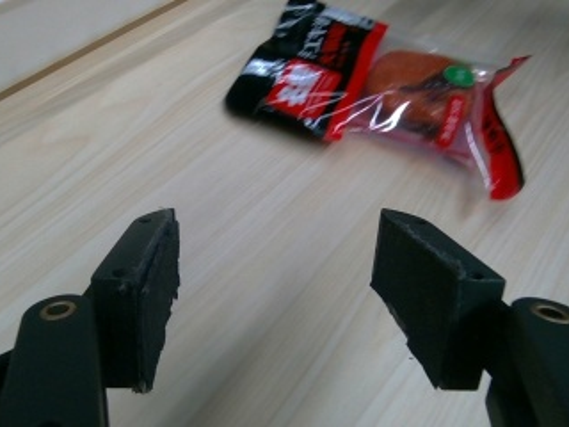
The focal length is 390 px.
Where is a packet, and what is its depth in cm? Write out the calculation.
Position in the image: (342, 75)
Endpoints: (261, 44), (503, 126)
Span in pixels = √((503 − 261)² + (126 − 44)²) = 256 px
True span ≈ 14.4 cm
Depth = focal length × true span ÷ span in pixels = 390 × 14.4 ÷ 256 = 21.9 cm
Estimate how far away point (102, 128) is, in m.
0.20
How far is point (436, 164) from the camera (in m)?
0.21
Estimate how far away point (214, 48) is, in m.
0.24
